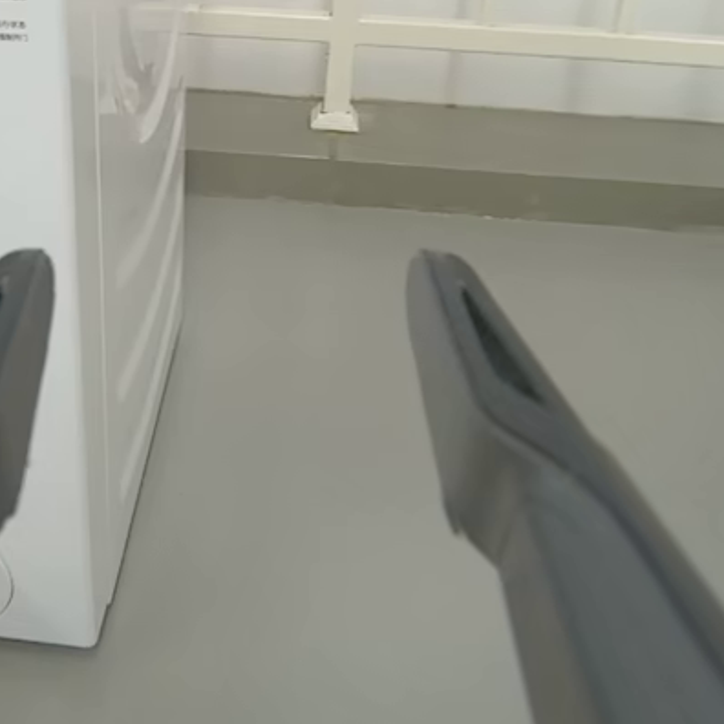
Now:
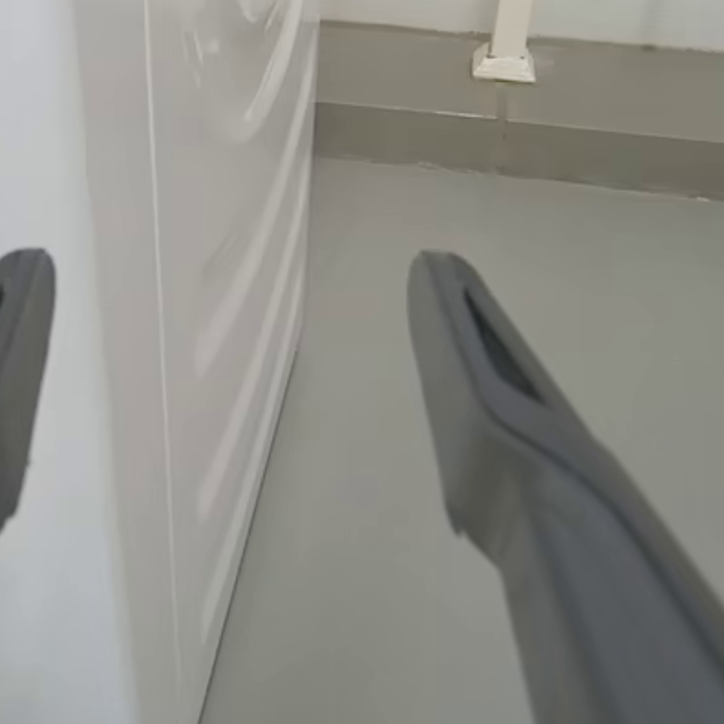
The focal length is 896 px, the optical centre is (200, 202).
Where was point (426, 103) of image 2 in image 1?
[274, 148]
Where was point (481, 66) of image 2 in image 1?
[317, 120]
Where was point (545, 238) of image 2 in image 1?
[372, 249]
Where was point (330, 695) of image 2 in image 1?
[215, 552]
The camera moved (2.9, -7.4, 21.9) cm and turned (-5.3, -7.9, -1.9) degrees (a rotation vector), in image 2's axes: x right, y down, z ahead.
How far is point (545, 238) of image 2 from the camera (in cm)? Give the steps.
Same point in image 1: (372, 249)
Lens distortion: small
Without the rotation = (372, 249) rotated by (5.3, 7.9, 1.9) degrees = (504, 174)
Shift in y = 174 − 238 = -64 px
Pixels from centre = 174 − 202 = -28 px
Depth = (focal length × move down − pixels from centre × move ahead) ÷ shift = (896 × (-7.4) − (-28) × 21.9) ÷ (-64) = (-6630.4 − (-613.2)) ÷ (-64) = -6017.2 ÷ (-64) = 94.0 cm
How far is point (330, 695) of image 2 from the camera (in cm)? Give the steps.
Same point in image 1: (215, 552)
Lens distortion: small
Without the rotation = (215, 552) rotated by (5.3, 7.9, 1.9) degrees = (327, 465)
Shift in y = 465 − 695 = -230 px
Pixels from centre = 465 − 202 = 263 px
Depth = (focal length × move down − pixels from centre × move ahead) ÷ shift = (896 × (-7.4) − 263 × 21.9) ÷ (-230) = (-6630.4 − 5759.7) ÷ (-230) = -12390.1 ÷ (-230) = 53.9 cm
